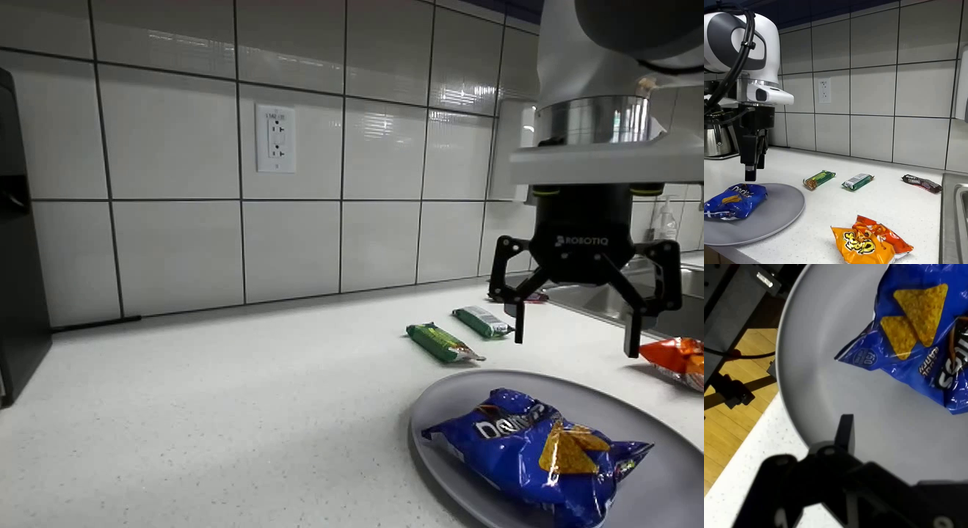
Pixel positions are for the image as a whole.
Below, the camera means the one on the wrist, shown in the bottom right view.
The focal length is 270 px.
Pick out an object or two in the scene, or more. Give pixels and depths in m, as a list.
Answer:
- bag [962,304]: 0.186 m

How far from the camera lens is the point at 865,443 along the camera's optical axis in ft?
0.892

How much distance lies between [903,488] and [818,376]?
0.629ft

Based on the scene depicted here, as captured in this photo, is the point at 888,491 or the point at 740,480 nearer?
the point at 888,491

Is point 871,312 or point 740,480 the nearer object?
point 871,312

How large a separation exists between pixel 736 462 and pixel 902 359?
216 millimetres

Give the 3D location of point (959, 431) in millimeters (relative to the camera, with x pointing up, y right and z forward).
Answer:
(-36, 121, 249)

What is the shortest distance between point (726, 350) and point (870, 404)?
0.217m

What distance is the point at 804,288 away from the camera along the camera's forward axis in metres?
0.238

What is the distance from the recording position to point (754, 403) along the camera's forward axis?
128.4cm

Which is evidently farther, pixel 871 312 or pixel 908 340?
pixel 871 312

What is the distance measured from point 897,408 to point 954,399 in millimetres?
61

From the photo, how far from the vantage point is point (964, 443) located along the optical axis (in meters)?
0.251

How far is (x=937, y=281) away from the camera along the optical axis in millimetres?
193

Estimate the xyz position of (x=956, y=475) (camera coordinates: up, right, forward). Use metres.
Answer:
(-0.081, 0.121, 0.258)

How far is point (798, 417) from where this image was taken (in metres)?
0.268

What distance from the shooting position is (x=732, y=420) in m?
1.329

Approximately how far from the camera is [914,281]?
0.200 meters
